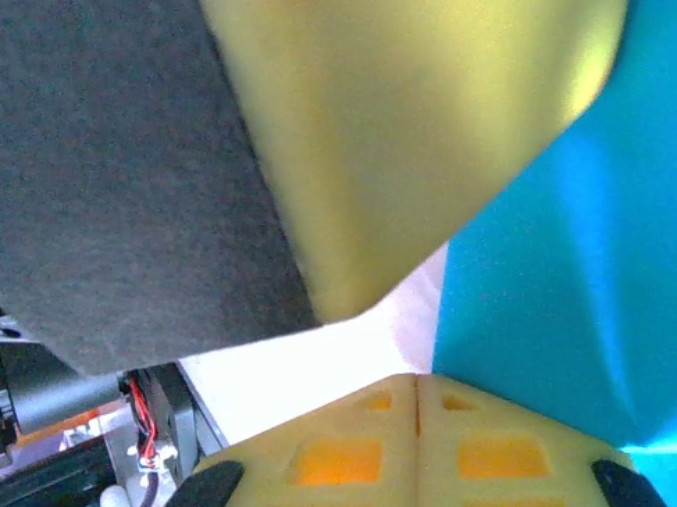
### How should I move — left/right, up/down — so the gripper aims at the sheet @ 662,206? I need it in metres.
right 0.025 and up 0.047

